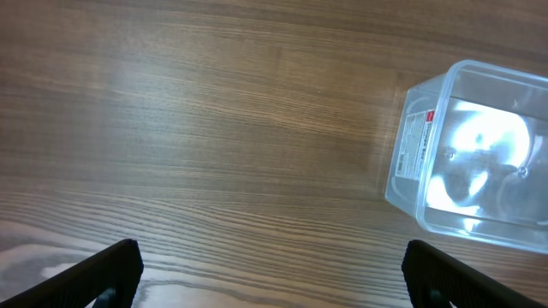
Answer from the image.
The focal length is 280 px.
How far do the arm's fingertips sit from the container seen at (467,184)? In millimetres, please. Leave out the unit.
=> 412
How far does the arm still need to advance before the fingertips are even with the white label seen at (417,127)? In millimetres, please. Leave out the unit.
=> 244
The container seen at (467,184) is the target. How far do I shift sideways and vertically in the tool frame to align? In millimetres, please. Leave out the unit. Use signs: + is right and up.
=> [278, -141]
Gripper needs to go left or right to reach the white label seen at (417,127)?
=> right
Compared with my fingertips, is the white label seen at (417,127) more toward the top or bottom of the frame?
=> top
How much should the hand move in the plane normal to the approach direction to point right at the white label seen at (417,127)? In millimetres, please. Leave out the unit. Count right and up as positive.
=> [172, -45]
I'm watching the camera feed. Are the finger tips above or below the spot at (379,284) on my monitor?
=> above
